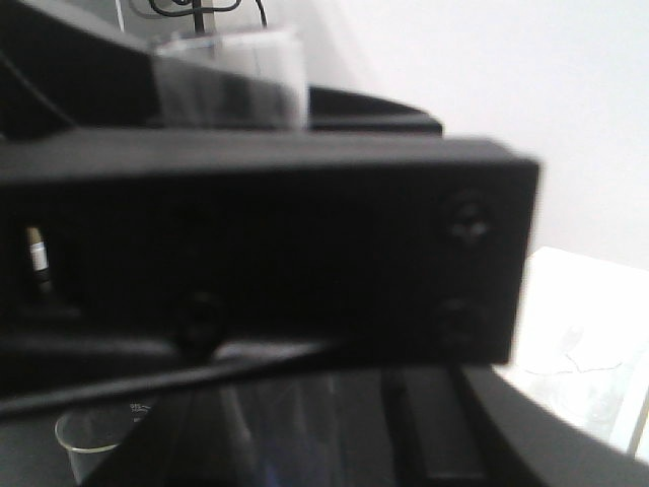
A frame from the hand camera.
> distance from camera to point (38, 62)? (in millimetres) Leave out the unit.
73
> Give the depth of point (508, 145) relative to the camera. (in millimetres) Leave out the unit.
643
> What's the camera depth reading for point (589, 294)? (in millimetres) Leave out the unit.
556
> If I drew a straight line from point (581, 72) to point (508, 145), how long would it be? (in millimetres) Leave out the unit.
117
> closer one? point (581, 72) / point (405, 304)
point (405, 304)
